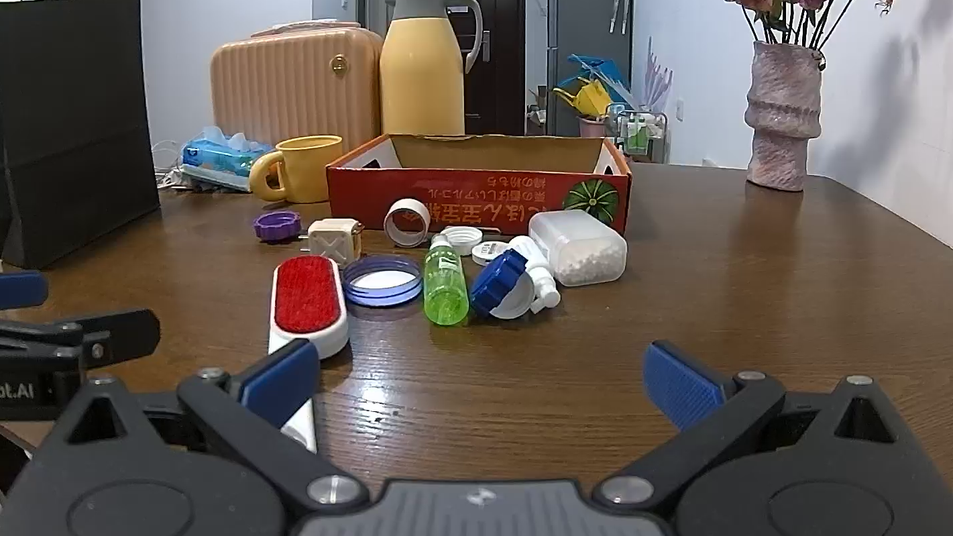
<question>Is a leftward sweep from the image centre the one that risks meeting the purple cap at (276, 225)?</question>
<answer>yes</answer>
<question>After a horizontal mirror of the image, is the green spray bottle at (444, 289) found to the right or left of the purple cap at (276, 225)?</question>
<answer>left</answer>
